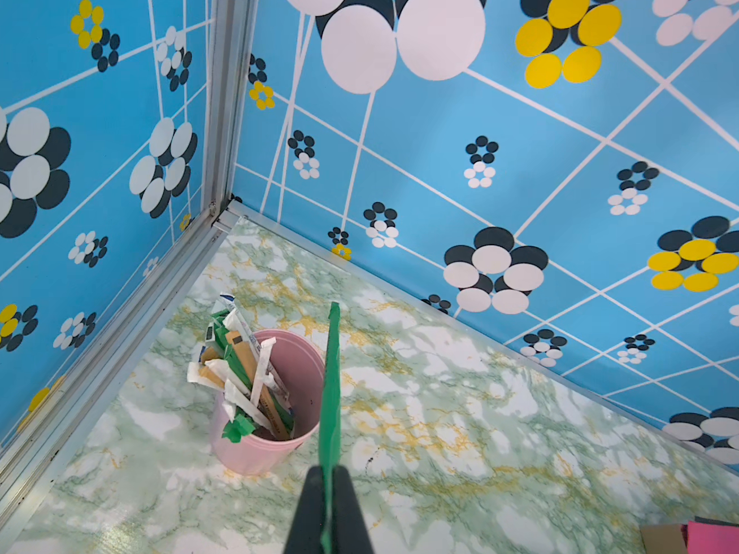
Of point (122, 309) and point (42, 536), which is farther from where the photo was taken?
point (122, 309)

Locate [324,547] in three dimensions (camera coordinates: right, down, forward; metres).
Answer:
(-0.008, 0.045, 0.068)

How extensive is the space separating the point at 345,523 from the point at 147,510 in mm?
428

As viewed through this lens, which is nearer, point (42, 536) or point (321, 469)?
point (321, 469)

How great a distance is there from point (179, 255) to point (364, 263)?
31.6 cm

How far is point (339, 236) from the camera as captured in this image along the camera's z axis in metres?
0.655

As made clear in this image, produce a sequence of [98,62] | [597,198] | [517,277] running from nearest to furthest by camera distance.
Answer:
[98,62] < [597,198] < [517,277]

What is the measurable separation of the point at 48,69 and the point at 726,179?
65.2 centimetres

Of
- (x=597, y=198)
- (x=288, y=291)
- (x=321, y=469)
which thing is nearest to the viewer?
(x=321, y=469)

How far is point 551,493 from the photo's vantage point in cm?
59.2

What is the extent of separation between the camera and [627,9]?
37.7 cm

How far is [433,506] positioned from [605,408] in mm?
392

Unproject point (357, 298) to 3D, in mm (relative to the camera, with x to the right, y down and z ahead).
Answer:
(-21, 31, 632)

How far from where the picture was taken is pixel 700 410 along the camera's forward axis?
72.3 centimetres

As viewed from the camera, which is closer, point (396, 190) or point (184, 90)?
point (184, 90)

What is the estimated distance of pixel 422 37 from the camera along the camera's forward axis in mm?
423

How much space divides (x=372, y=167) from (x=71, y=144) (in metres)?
0.365

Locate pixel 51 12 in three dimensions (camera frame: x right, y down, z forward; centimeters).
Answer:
(-21.4, -16.6, 22.7)

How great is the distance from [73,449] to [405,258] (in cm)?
51.1

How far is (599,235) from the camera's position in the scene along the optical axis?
1.777 feet

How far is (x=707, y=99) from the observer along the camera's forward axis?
413 mm

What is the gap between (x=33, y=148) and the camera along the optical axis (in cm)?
25.7

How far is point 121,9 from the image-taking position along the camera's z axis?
0.927 feet
